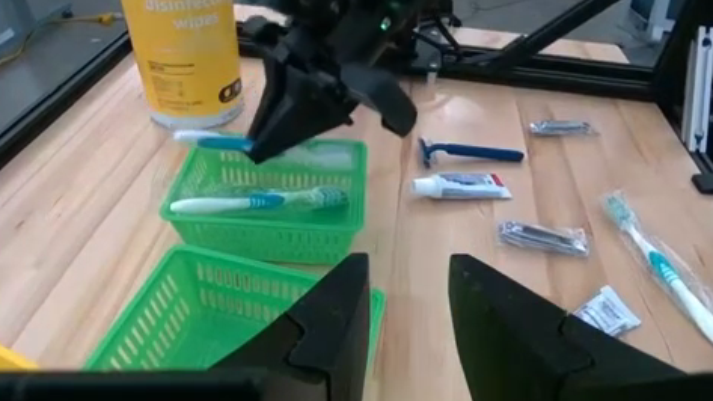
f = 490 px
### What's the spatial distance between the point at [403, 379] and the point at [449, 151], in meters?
0.262 m

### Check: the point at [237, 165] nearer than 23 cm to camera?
No

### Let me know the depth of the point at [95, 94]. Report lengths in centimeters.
58.8 cm

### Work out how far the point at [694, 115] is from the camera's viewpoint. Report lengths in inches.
22.4 in

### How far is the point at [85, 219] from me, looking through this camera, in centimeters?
43.3 cm

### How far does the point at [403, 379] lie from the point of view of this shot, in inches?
13.2 in

